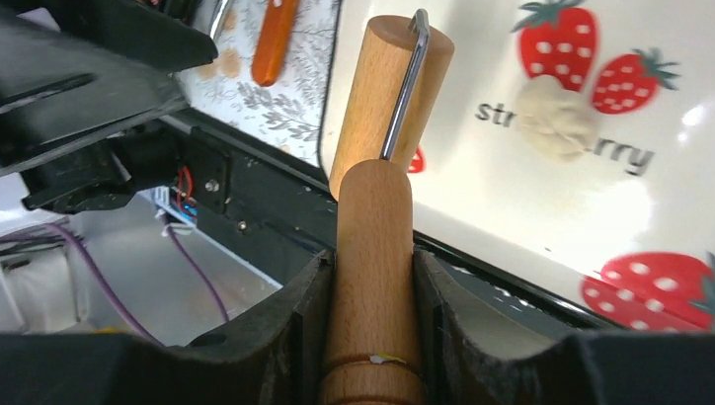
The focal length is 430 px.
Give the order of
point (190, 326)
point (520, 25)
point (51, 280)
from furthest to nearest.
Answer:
1. point (51, 280)
2. point (190, 326)
3. point (520, 25)

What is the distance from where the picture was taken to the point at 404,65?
17.7 centimetres

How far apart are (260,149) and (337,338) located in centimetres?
34.5

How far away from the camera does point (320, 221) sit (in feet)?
1.339

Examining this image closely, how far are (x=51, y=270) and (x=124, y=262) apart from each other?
0.246 metres

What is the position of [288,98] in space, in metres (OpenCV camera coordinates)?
(-0.062, -0.095, 0.393)

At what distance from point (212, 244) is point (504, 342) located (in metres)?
0.488

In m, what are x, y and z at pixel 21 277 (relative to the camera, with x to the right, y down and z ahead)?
(-0.592, 0.132, 0.768)

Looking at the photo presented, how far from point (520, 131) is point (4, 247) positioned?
2.796 feet

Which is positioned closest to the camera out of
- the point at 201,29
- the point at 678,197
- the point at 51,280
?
the point at 678,197

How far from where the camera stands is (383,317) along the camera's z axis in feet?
0.376

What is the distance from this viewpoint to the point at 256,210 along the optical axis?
0.457 m

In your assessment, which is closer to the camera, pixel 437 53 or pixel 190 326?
pixel 437 53

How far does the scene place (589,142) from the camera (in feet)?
0.823

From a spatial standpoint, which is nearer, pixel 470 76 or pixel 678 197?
pixel 678 197

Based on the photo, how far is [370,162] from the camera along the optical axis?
0.165m

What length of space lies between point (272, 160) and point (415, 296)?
324mm

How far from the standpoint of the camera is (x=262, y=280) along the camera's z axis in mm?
480

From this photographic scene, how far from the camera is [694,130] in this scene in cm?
22.5

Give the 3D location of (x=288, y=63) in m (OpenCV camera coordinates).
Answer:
(-0.060, -0.123, 0.383)

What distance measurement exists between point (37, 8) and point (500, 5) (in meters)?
0.264

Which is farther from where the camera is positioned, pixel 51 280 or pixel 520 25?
pixel 51 280

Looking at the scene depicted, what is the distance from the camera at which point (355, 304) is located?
118 millimetres
